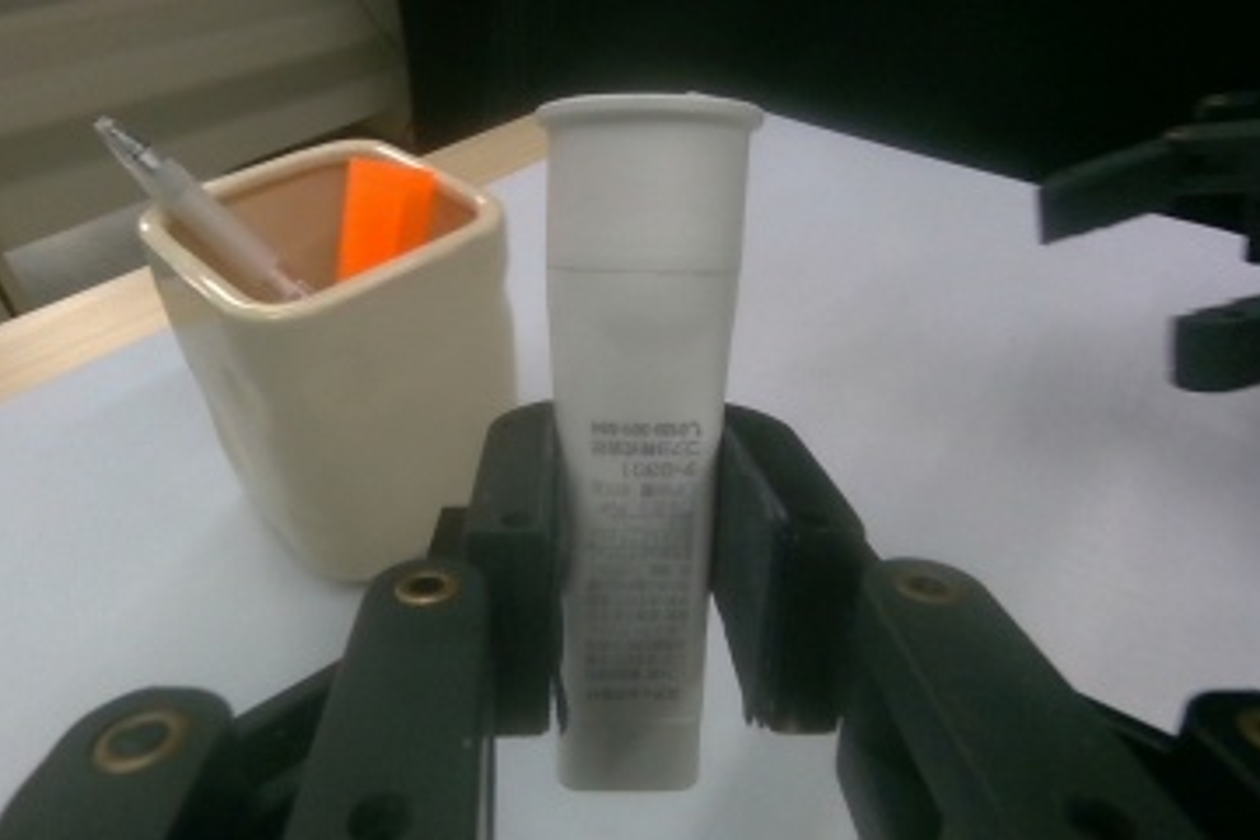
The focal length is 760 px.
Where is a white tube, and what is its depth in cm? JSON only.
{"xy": [649, 148], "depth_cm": 8.1}
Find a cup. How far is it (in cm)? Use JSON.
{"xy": [355, 376], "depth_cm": 18.5}
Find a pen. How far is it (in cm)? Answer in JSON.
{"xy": [155, 169], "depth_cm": 19.6}
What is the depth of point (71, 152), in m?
1.272
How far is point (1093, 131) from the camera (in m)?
0.593
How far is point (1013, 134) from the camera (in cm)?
63.9
